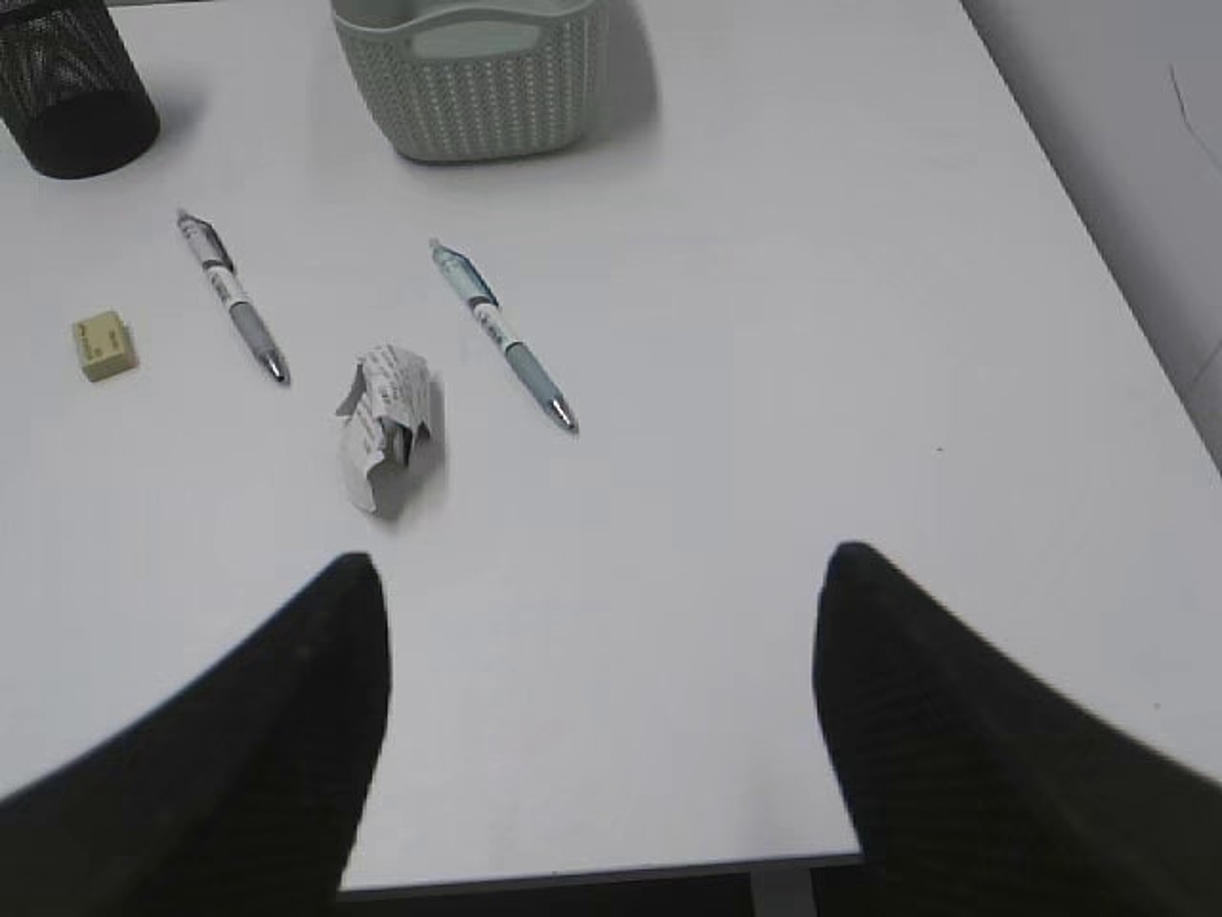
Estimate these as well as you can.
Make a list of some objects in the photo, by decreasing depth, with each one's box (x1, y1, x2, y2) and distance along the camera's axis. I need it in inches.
1. black mesh cup: [0, 0, 160, 178]; 20.2 in
2. pen: [178, 208, 288, 384]; 19.6 in
3. gray plastic basket: [332, 0, 607, 162]; 19.2 in
4. pen: [430, 239, 579, 434]; 18.6 in
5. small beige block: [73, 311, 136, 382]; 17.6 in
6. crumpled paper: [336, 344, 433, 512]; 14.7 in

